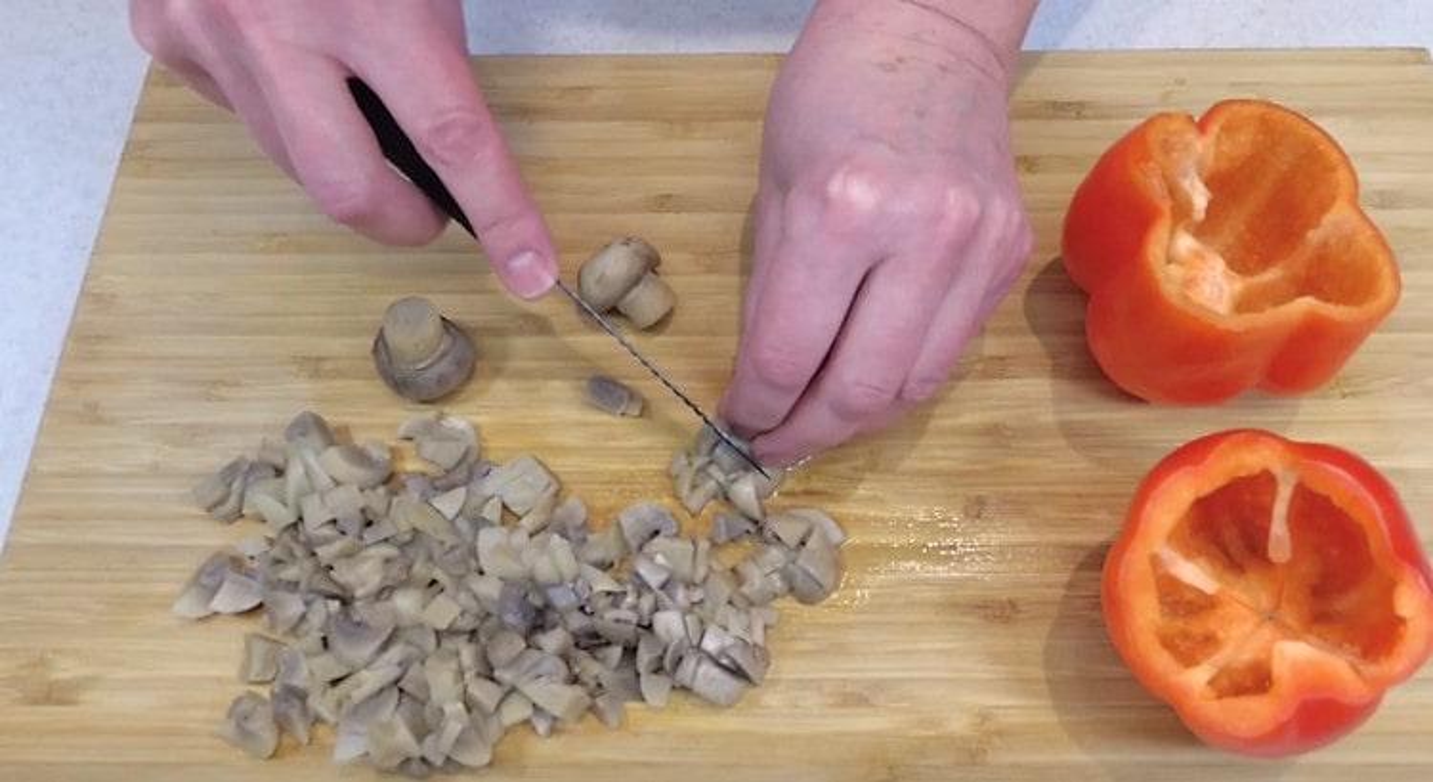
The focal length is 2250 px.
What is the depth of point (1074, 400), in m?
0.620
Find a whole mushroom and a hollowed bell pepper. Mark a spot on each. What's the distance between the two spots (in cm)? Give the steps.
Whole mushroom: at (421, 350), depth ~ 60.6 cm
Hollowed bell pepper: at (1225, 255), depth ~ 62.6 cm
Difference in the image plane ~ 22.2 cm
Depth difference = 62.6 - 60.6 = 2.0 cm
Total distance = sqrt(difference in the image plane**2 + depth difference**2) = sqrt(22.2**2 + 2.0**2) = 22.3 cm
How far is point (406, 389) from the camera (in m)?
0.614
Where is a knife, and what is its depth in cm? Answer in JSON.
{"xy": [451, 209], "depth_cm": 57.7}
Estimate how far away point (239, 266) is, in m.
0.649
